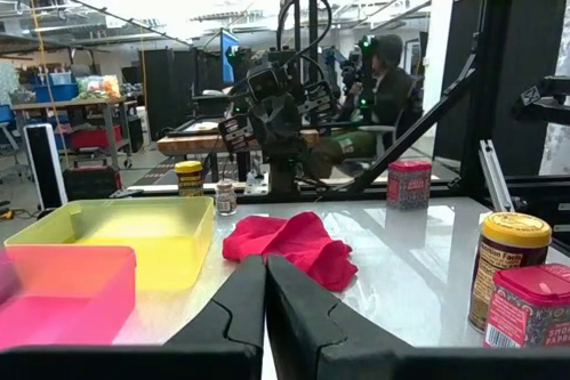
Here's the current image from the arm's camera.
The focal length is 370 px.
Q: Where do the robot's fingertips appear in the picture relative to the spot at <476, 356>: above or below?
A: above
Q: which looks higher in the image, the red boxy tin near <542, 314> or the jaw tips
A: the jaw tips
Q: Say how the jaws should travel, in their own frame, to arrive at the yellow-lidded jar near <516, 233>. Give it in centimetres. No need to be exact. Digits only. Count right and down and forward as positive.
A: [23, 7, 19]
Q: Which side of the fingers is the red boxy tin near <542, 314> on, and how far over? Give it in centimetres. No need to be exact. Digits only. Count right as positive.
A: 22
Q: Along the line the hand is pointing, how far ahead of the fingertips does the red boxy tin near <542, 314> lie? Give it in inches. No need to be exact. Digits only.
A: 5
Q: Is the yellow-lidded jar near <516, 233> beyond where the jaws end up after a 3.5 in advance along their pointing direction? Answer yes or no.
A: yes
